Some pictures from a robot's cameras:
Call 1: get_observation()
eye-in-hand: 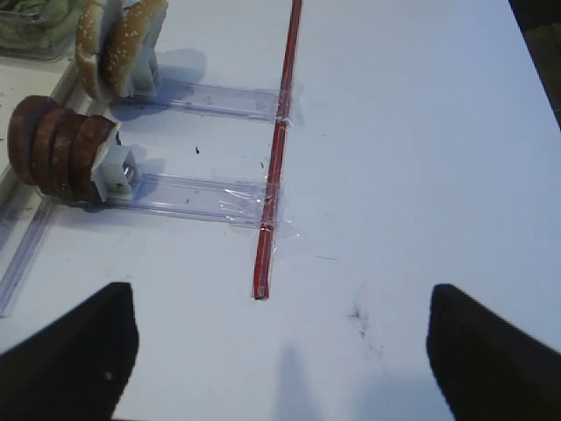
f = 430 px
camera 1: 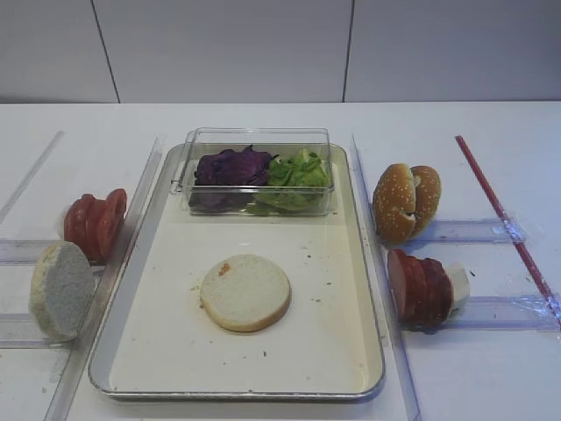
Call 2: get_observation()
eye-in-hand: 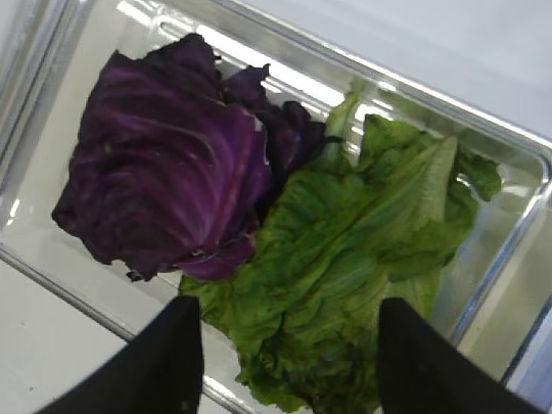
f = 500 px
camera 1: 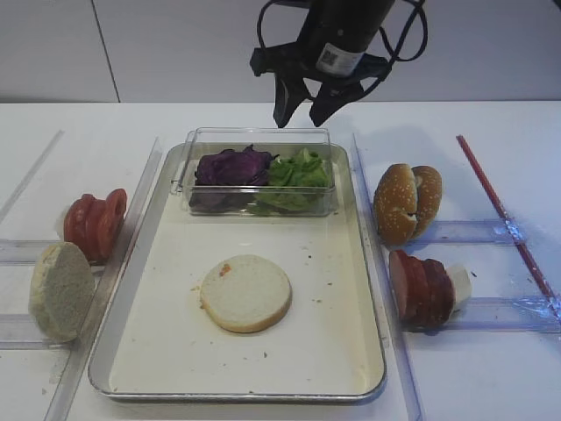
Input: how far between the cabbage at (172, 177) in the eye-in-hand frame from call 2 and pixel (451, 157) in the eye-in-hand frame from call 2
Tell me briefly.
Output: That's roughly 0.110 metres.
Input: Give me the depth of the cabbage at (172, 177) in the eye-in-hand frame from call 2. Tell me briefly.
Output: Approximately 0.202 metres.
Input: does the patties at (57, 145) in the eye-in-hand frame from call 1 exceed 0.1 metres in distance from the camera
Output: Yes.
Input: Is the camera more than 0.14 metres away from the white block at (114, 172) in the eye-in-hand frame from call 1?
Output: Yes.
